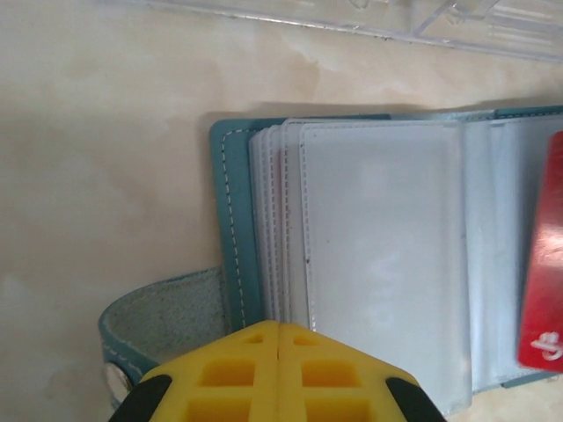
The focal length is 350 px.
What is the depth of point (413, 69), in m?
0.116
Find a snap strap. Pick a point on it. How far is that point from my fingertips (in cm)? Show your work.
Where the fingertips would meet: pixel (278, 340), depth ≈ 9.4 cm
Snap strap: pixel (158, 321), depth ≈ 9.4 cm
Ahead = object depth − fingertip depth = 9.4 − 9.4 = 0.0 cm
Right of the fingertips ≈ -3.3 cm
Down from the fingertips ≈ -0.5 cm
Total distance = √(ahead² + right² + down²) = √(0.0² + (-3.3)² + (-0.5)²) = 3.3 cm
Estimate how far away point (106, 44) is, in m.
0.089
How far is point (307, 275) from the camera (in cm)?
9.8
